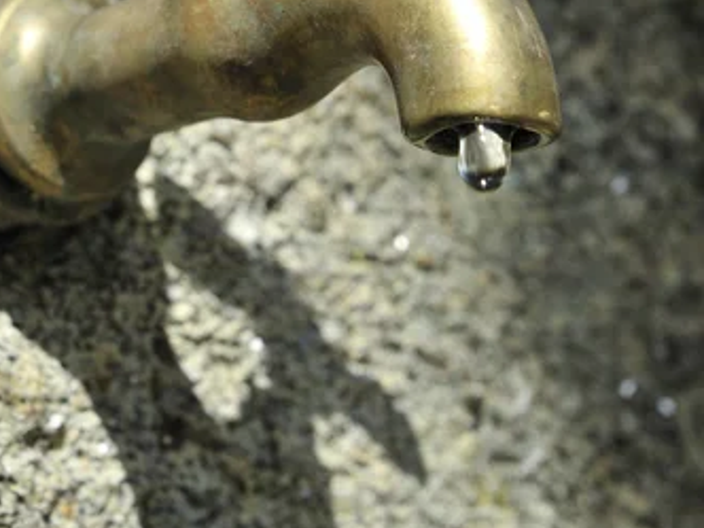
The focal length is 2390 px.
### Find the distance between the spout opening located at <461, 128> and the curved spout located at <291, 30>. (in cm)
3.8 centimetres

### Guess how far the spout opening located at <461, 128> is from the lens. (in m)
0.384 metres

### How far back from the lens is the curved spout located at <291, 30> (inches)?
16.0 inches

